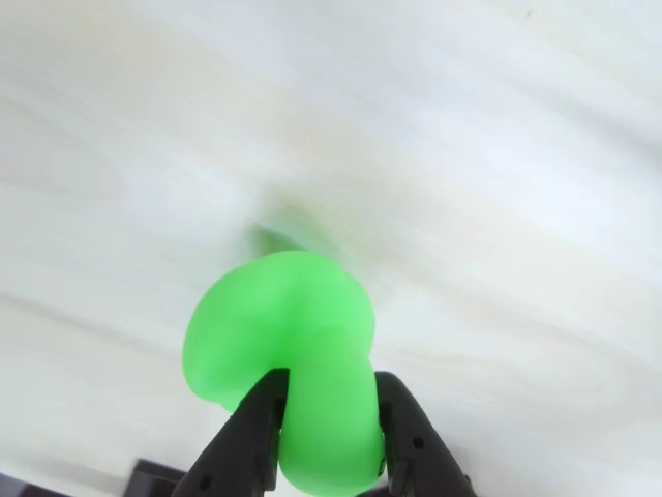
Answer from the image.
Question: Checking: how far is the spot at pixel (x=70, y=247) from my camera right now (inches)? A rough figure will do. Digits only.
Answer: 6

Question: Checking: how far is the spot at pixel (x=402, y=52) from my camera right now (inches)? A rough figure will do. Digits only.
Answer: 5

Question: Checking: how far is the spot at pixel (x=412, y=206) from my camera right now (inches)? A rough figure will do. Digits only.
Answer: 6

Question: Checking: how far is the spot at pixel (x=397, y=252) from my camera right now (inches)? A rough figure will do. Digits only.
Answer: 6

